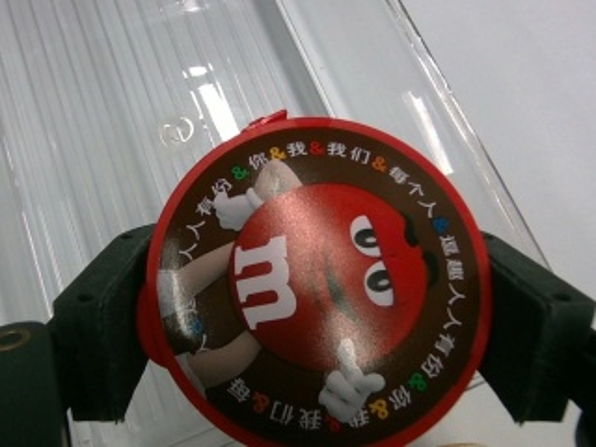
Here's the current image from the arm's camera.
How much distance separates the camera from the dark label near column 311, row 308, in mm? 74
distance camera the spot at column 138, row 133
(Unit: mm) 186
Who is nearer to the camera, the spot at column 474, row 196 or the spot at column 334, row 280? spot at column 334, row 280
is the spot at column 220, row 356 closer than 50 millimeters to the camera No.
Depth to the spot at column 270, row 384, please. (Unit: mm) 70
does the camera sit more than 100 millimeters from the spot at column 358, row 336 No.
